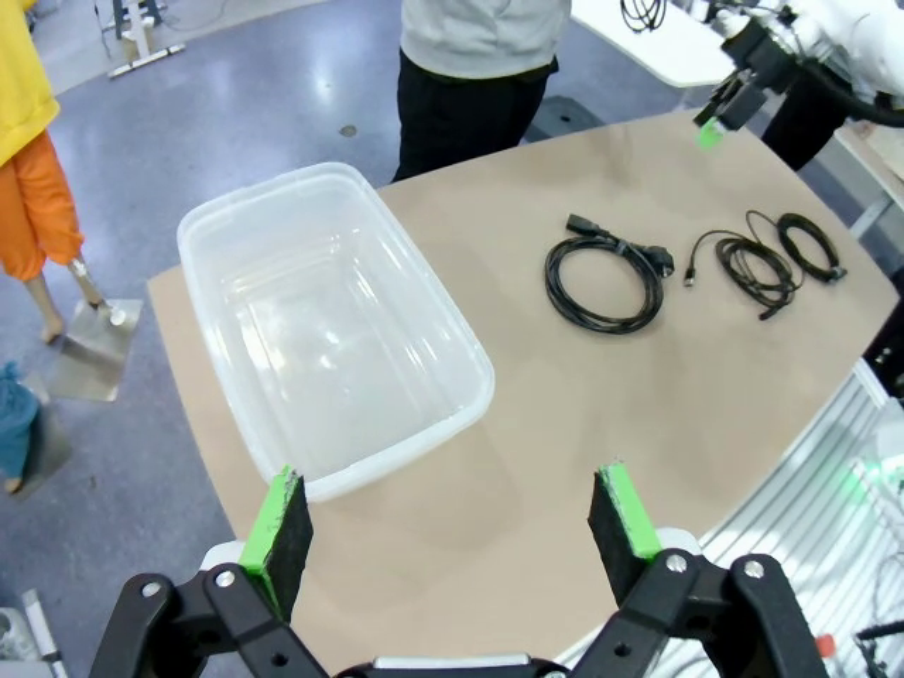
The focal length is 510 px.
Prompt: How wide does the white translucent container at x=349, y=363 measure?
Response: Around 21.1 cm.

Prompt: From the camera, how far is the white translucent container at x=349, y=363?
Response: Around 53.4 cm.

